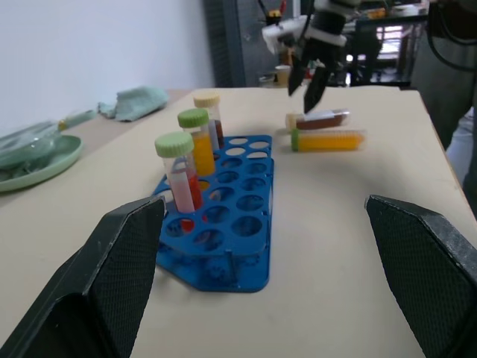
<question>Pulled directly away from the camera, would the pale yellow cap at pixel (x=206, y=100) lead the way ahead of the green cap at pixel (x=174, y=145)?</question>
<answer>Yes</answer>
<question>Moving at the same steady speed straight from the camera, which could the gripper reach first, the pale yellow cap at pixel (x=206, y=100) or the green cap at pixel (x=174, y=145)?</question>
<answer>The green cap</answer>
